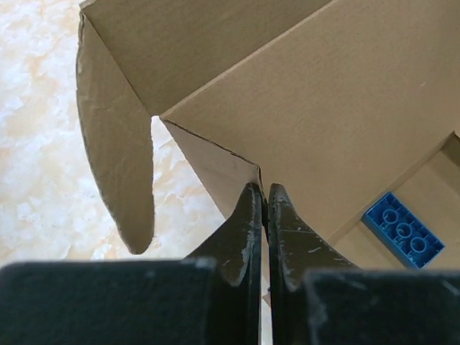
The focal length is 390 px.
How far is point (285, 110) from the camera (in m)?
0.195
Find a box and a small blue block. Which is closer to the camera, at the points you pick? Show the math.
Box: at (347, 61), depth: about 19.9 cm
Small blue block: at (388, 219), depth: about 33.5 cm
Depths: 19.9 < 33.5
Closer to the camera: box
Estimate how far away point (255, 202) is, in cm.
12.2
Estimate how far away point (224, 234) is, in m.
0.095
